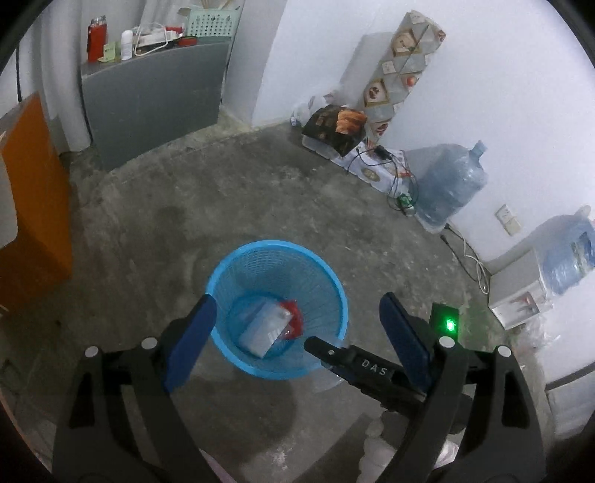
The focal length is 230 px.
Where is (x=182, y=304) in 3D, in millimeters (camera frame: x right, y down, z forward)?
(-307, 180, 533)

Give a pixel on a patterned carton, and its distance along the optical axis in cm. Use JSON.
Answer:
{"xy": [402, 67], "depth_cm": 69.9}

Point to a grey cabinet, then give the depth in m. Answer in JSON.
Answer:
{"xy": [148, 93], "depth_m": 0.536}

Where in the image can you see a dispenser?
[521,293]

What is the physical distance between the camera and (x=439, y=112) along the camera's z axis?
82.1 cm

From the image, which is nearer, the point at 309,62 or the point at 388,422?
the point at 388,422

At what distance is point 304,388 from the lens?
0.497m

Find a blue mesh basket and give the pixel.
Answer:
(275, 243)

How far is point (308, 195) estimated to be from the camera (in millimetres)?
861

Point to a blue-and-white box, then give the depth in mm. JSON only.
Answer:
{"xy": [264, 330], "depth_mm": 435}

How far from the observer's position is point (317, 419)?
0.453 metres

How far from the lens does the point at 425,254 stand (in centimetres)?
90.1

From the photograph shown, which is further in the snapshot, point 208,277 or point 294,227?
point 294,227

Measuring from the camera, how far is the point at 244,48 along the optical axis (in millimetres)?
703

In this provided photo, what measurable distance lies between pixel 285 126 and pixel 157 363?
47.73 inches

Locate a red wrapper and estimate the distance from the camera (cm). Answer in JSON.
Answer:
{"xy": [296, 317], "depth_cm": 49.2}

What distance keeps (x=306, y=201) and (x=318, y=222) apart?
0.099 m

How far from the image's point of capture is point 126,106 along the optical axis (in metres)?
0.503

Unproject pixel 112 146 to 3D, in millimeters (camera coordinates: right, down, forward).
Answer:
(-662, -321, 562)

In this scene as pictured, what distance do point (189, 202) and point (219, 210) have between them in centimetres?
11.2

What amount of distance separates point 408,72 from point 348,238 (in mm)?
785

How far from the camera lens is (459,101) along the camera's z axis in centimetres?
72.2

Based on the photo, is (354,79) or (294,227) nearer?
(294,227)
